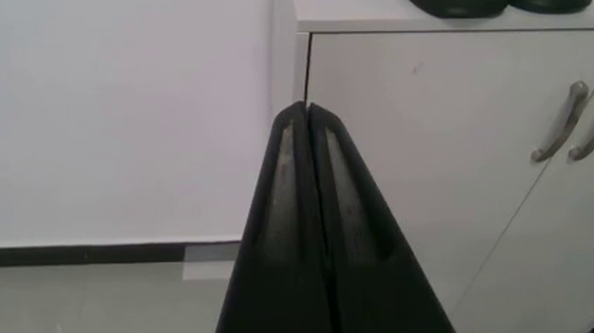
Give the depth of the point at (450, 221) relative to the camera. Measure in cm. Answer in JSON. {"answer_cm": 47.4}
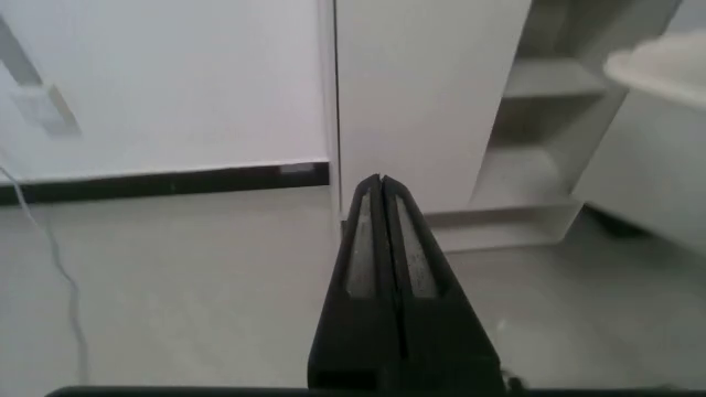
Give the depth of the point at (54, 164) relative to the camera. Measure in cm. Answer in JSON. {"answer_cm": 72.1}
